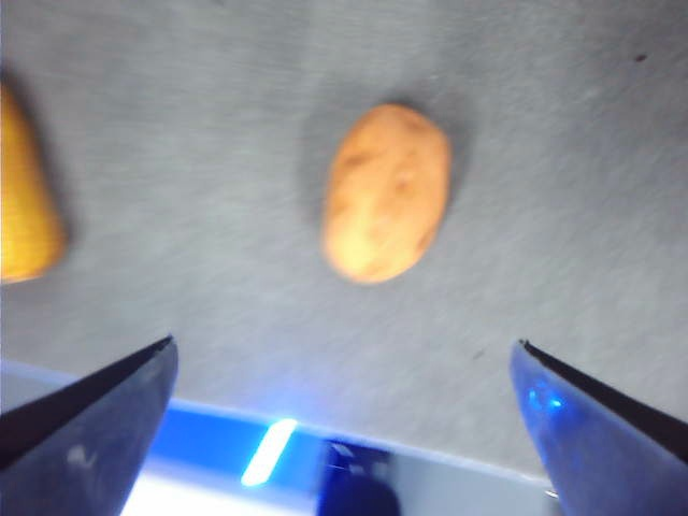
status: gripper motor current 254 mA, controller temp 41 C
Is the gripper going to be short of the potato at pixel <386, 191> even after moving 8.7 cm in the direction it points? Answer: yes
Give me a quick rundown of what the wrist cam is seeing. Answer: A rounded orange-brown item sits alone on a grey surface between two dark gripper fingers. Part of a yellow-orange object is cut off at the left edge. Along the bottom there's a blurry blue and white area with a bright glare streak.
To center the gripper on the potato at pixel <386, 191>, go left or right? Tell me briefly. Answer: Right.
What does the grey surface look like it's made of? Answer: It could be concrete or a mottled grey sheet, but the blur makes it hard to say.
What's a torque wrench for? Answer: It tightens a fastener to a set torque so it's neither too loose nor overtightened.
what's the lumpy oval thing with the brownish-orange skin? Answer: Looks like a potato
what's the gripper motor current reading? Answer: The gripper motor current is 254 mA.
